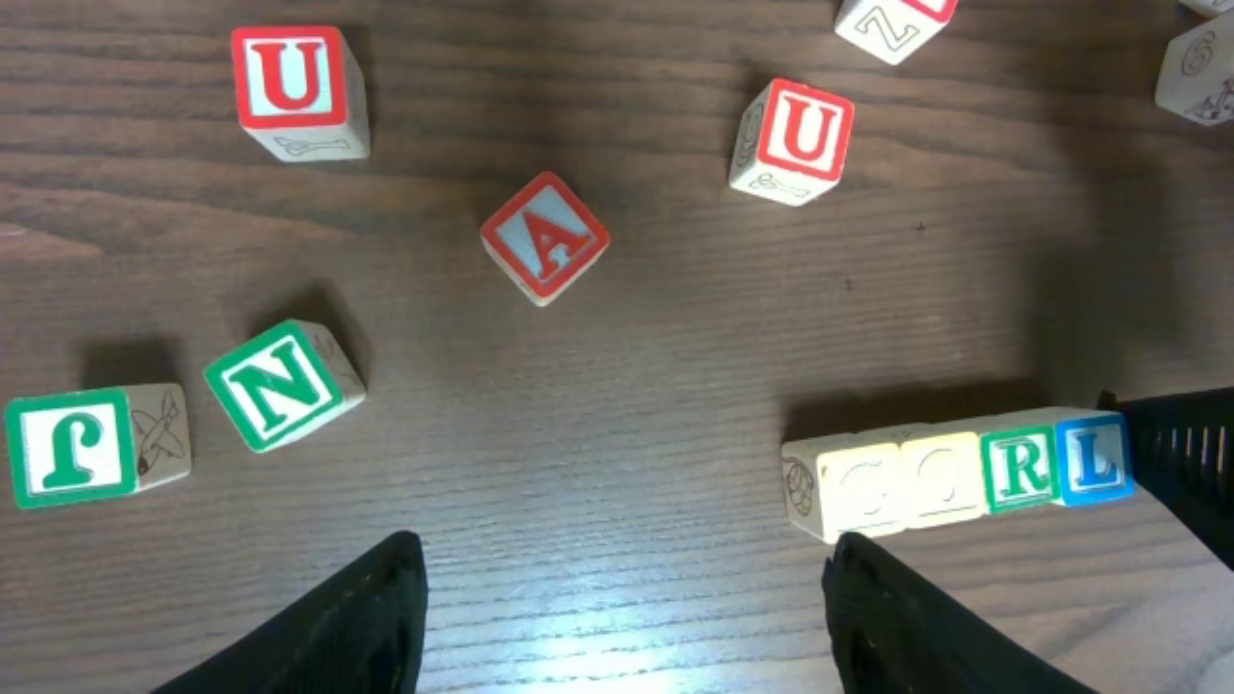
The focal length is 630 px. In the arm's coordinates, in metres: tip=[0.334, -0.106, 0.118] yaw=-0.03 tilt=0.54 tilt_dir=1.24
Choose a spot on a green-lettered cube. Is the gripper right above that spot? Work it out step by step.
Green-lettered cube: pixel (97, 440)
Going straight down, the gripper lands at: (553, 463)
Gap right in the image ≈ -0.127 m
Gap up in the image ≈ 0.010 m
Image right, in the arm's axes = (cos(yaw), sin(yaw)) = (cos(-0.03), sin(-0.03)) = (1.000, -0.030)
Image up, in the arm's axes = (-sin(yaw), cos(yaw)) = (0.030, 1.000)
Move = gap right * image right + gap up * image up = -0.127 * (1.000, -0.030) + 0.010 * (0.030, 1.000) = (-0.127, 0.014) m
Goal = tip + move = (0.334, -0.106) + (-0.127, 0.014) = (0.207, -0.092) m
Distance to move = sqrt((-0.127)^2 + 0.014^2) = 0.128 m
Lined up (within 0.02 m)? 0.128 >= 0.02, so no
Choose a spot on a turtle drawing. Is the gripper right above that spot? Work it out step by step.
Turtle drawing: pixel (160, 442)
Going straight down, the gripper lands at: (553, 463)
Gap right in the image ≈ -0.117 m
Gap up in the image ≈ 0.008 m
Image right, in the arm's axes = (cos(yaw), sin(yaw)) = (cos(-0.03), sin(-0.03)) = (1.000, -0.030)
Image up, in the arm's axes = (-sin(yaw), cos(yaw)) = (0.030, 1.000)
Move = gap right * image right + gap up * image up = -0.117 * (1.000, -0.030) + 0.008 * (0.030, 1.000) = (-0.117, 0.012) m
Goal = tip + move = (0.334, -0.106) + (-0.117, 0.012) = (0.217, -0.094) m
Distance to move = sqrt((-0.117)^2 + 0.012^2) = 0.118 m
Lined up (within 0.02 m)? 0.118 >= 0.02, so no
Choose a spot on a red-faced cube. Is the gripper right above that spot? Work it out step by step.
Red-faced cube: pixel (546, 238)
Going straight down, the gripper lands at: (553, 463)
Gap right in the image ≈ -0.005 m
Gap up in the image ≈ 0.072 m
Image right, in the arm's axes = (cos(yaw), sin(yaw)) = (cos(-0.03), sin(-0.03)) = (1.000, -0.030)
Image up, in the arm's axes = (-sin(yaw), cos(yaw)) = (0.030, 1.000)
Move = gap right * image right + gap up * image up = -0.005 * (1.000, -0.030) + 0.072 * (0.030, 1.000) = (-0.003, 0.072) m
Goal = tip + move = (0.334, -0.106) + (-0.003, 0.072) = (0.331, -0.034) m
Distance to move = sqrt((-0.003)^2 + 0.072^2) = 0.072 m
Lined up (within 0.02 m)? 0.072 >= 0.02, so no
